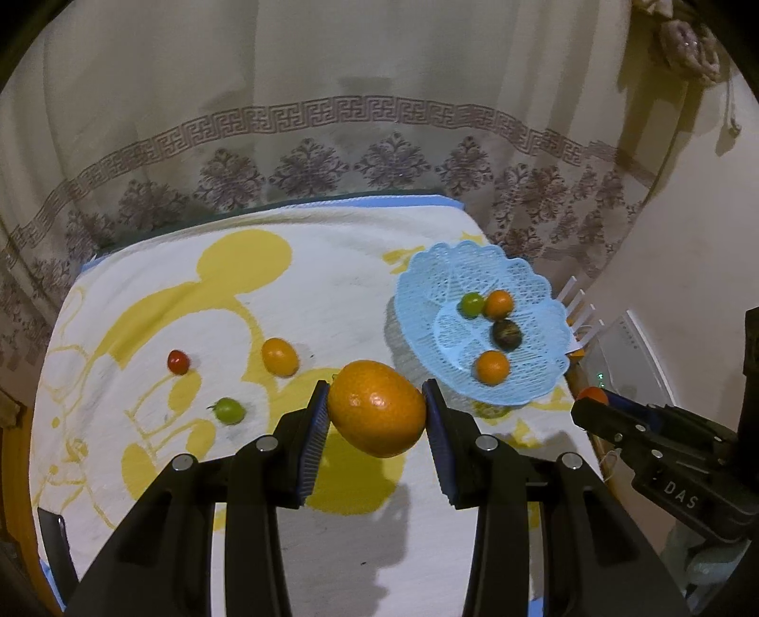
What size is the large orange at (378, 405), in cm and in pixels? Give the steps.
True span ≈ 3.2 cm
Opposite edges: (349, 443), (402, 375)
Span in the image = sqrt((402 - 349)^2 + (443 - 375)^2) = 86 px
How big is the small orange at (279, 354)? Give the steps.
True span ≈ 4.4 cm
Opposite edges: (273, 337), (287, 377)
Span in the image = sqrt((287 - 273)^2 + (377 - 337)^2) = 42 px
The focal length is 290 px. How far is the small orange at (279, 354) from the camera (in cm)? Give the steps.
Depth = focal length * true span / span in the image = 290 * 4.4 / 42 = 30.4 cm
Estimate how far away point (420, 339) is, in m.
0.31
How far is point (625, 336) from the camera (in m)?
0.71
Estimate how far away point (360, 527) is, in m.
0.22
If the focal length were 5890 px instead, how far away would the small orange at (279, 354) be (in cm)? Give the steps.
Depth = focal length * true span / span in the image = 5890 * 4.4 / 42 = 617.0 cm
